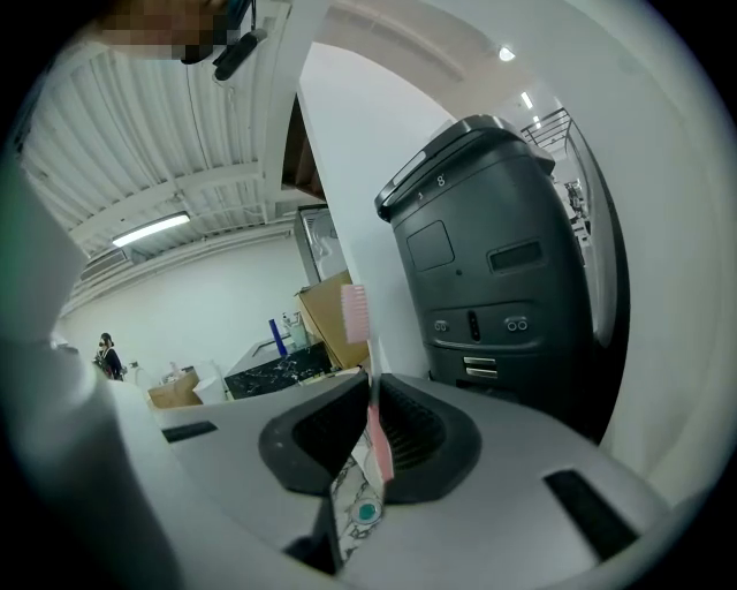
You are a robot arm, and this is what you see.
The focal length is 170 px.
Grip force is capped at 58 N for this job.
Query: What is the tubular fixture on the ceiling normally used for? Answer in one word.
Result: Lighting
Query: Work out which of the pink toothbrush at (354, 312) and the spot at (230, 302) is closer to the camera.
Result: the pink toothbrush at (354, 312)
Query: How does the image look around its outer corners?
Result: Dark, from the fisheye lens
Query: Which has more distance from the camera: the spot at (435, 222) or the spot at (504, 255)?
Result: the spot at (435, 222)
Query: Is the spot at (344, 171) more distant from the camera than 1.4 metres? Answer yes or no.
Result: no
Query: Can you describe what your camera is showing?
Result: A fisheye view shows dark gripper jaws holding a pink object with bristle-like teeth, with a large dark grey plastic container, a cardboard box and a white-walled room with a ribbed ceiling behind.
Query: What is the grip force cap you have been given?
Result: The grip force cap is 58 N.
